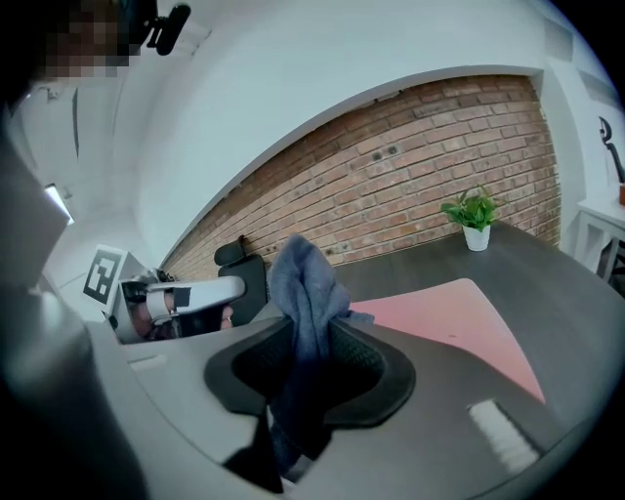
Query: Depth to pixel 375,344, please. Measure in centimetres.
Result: 6 centimetres
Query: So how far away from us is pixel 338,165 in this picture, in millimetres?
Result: 627 millimetres
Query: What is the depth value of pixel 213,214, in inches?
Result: 42 inches
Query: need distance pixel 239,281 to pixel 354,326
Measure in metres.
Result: 0.13 metres
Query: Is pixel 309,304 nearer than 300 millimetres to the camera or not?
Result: Yes
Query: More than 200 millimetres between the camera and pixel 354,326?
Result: No
